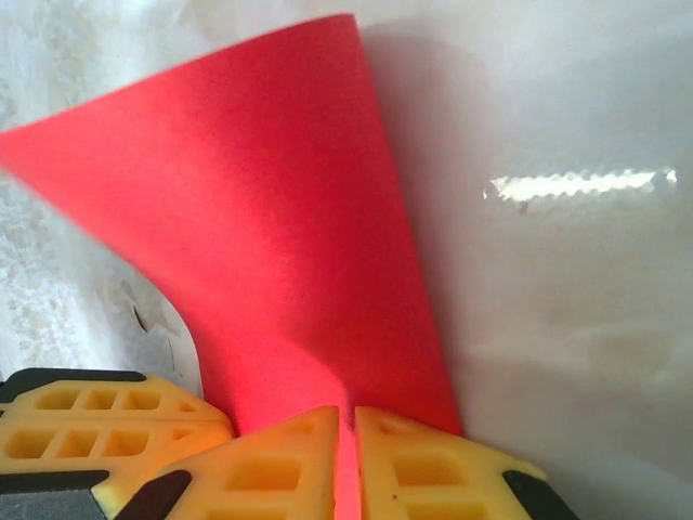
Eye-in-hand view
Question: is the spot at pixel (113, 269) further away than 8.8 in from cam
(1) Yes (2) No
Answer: 2

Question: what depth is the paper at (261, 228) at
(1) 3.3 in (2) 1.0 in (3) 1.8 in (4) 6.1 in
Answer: 1

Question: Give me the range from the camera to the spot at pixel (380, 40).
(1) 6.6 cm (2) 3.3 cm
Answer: 1

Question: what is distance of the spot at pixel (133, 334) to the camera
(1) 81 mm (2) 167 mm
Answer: 2

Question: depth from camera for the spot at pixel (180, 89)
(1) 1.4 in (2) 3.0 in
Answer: 2

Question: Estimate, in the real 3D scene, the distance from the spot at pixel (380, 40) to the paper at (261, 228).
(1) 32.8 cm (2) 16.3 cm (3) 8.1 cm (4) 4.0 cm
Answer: 4

